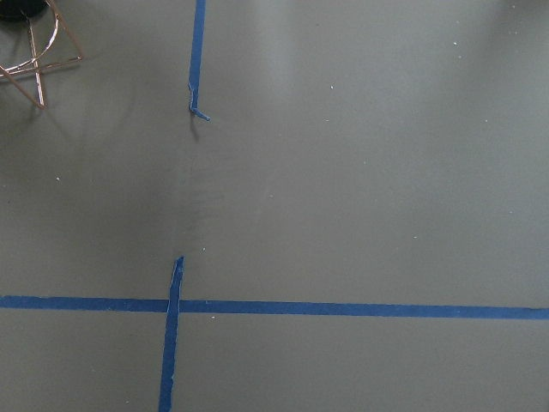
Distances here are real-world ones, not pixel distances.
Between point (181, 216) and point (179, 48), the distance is 17.1 cm.
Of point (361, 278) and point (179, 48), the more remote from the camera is point (179, 48).
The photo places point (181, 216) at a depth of 34.0 cm.
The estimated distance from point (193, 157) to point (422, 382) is 26.7 cm.
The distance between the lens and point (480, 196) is 36.7 cm.
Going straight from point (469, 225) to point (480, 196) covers 3.2 cm.
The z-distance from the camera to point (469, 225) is 35.7 cm.
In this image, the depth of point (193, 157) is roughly 35.7 cm.
